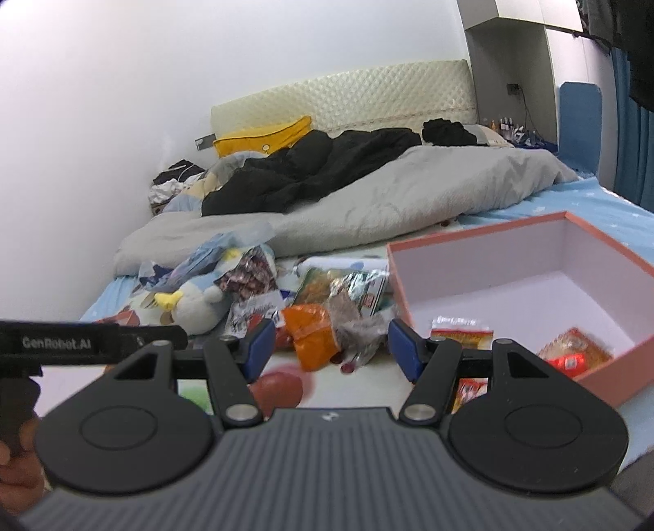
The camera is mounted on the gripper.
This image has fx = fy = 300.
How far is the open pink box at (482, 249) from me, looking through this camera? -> Depth: 17.1 in.
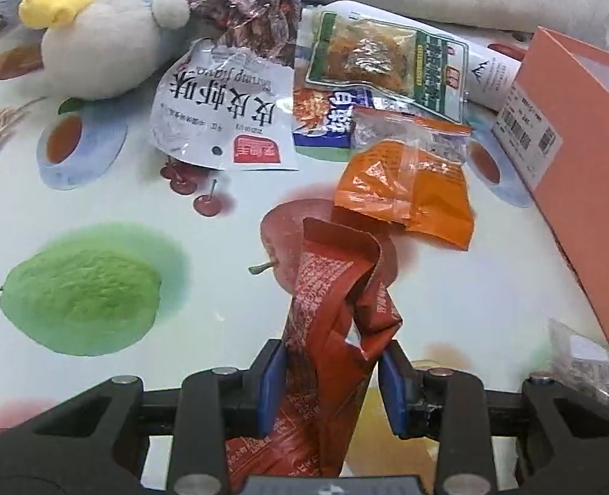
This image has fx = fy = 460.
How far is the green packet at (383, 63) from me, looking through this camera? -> Depth: 14.2 in.
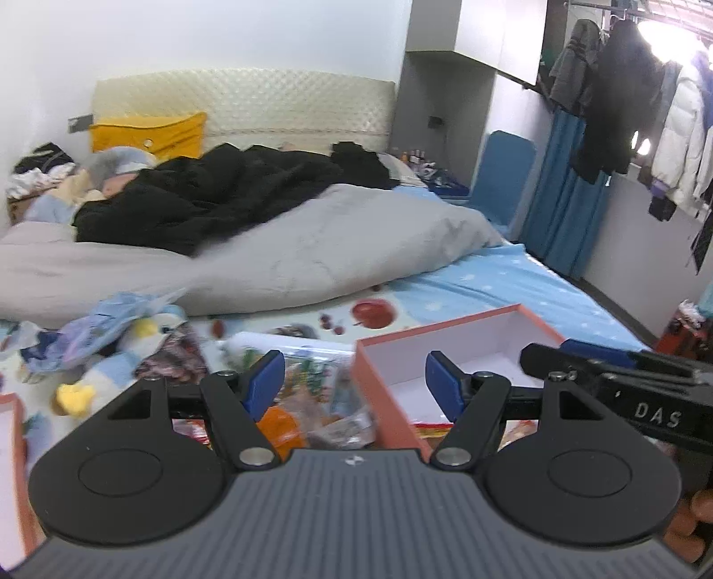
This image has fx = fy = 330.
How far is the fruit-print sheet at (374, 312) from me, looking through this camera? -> Depth: 26.4 in.
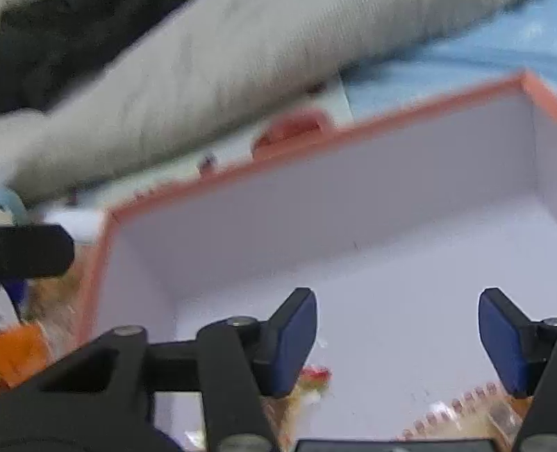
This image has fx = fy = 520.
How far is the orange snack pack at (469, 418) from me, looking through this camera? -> Depth: 11.0 in.
